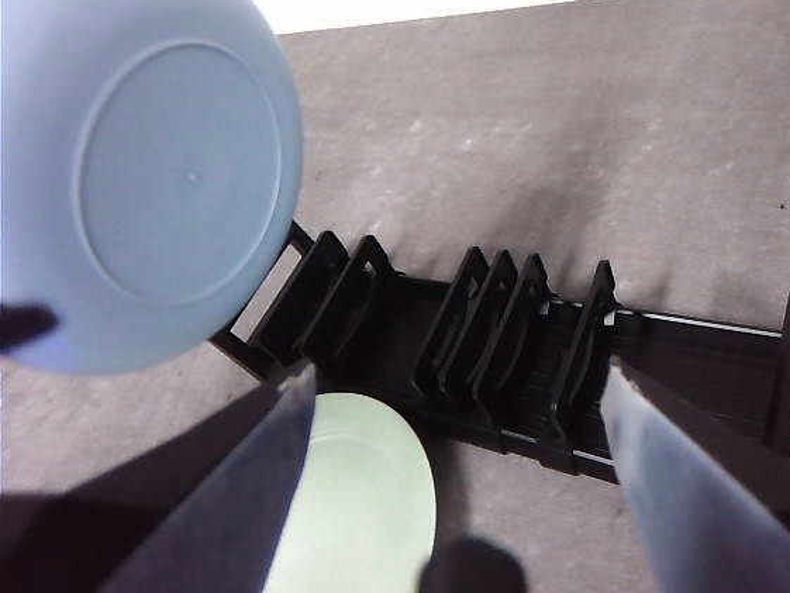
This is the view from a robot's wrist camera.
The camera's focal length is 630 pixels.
depth from camera for the plate @ (x=358, y=533)
Round it.
Answer:
42 cm
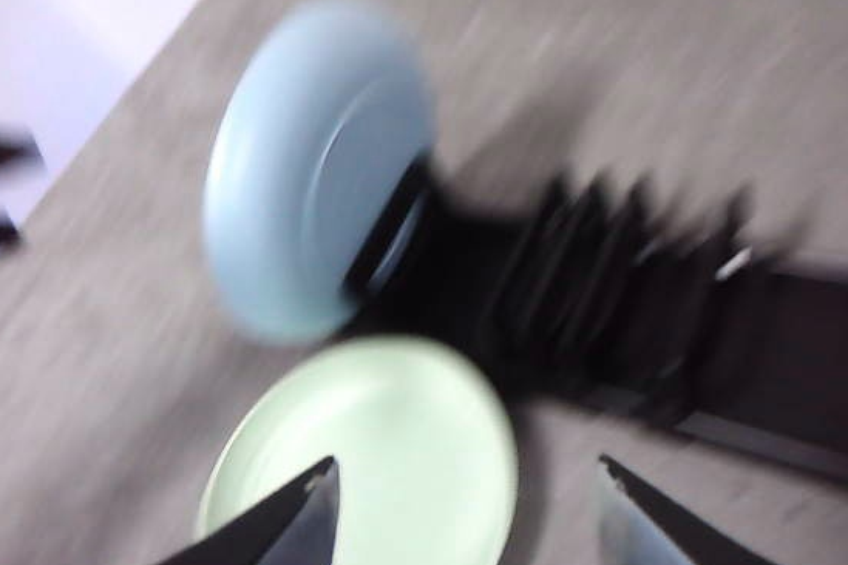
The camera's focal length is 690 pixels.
depth from camera for the green plate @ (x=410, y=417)
Round it.
Answer:
43 cm
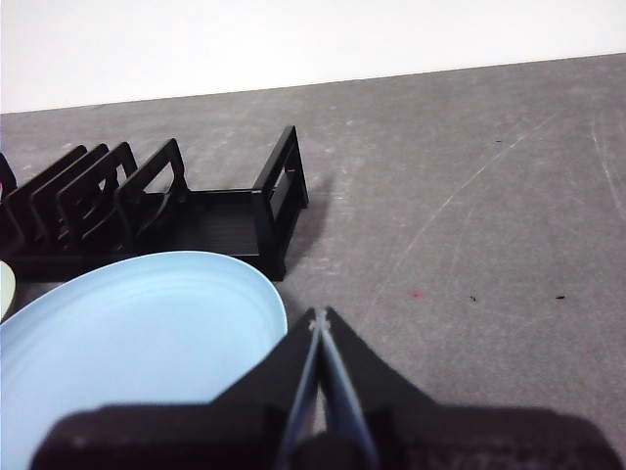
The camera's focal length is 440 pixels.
depth from camera for the blue plate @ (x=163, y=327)
Round it.
Answer:
31 cm
